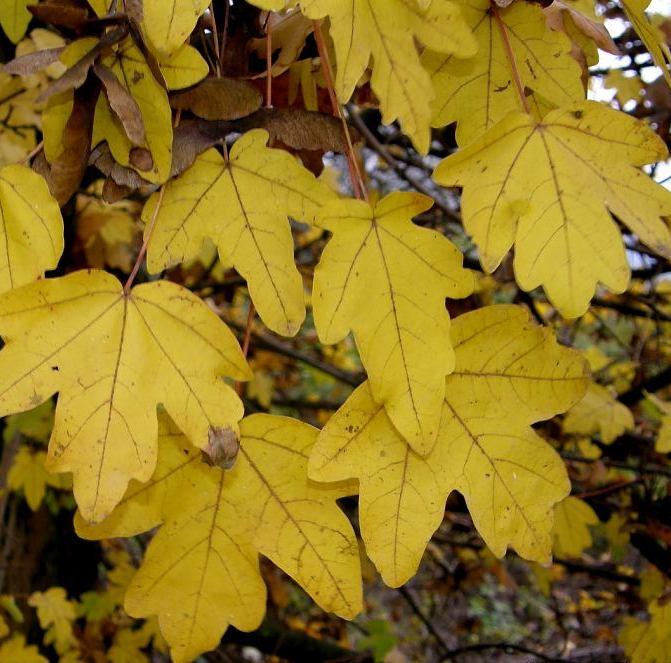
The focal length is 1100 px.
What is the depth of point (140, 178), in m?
0.273
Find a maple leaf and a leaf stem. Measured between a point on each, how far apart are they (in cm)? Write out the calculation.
Maple leaf: pixel (463, 447), depth: about 27.6 cm
Leaf stem: pixel (338, 112), depth: about 28.2 cm
Offset across the image: about 9.1 cm
Depth offset = 28.2 - 27.6 = 0.6 cm
Distance = sqrt(offset across the image^2 + depth offset^2) = sqrt(9.1^2 + 0.6^2) = 9.1 cm
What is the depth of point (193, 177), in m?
0.281
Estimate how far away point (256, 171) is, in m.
0.280
